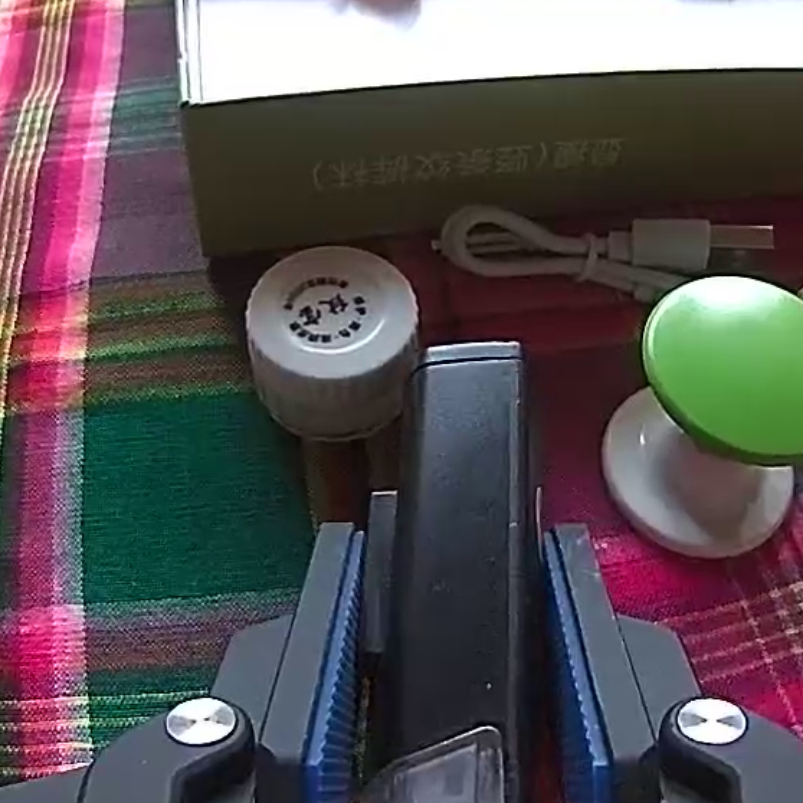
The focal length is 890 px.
Operator: How wide does the hand have to open to take the white cap @ [336, 312]?
Robot: 0.026 meters
Operator: Find the distance between the white cap @ [336, 312] and the camera.
Robot: 0.137 meters
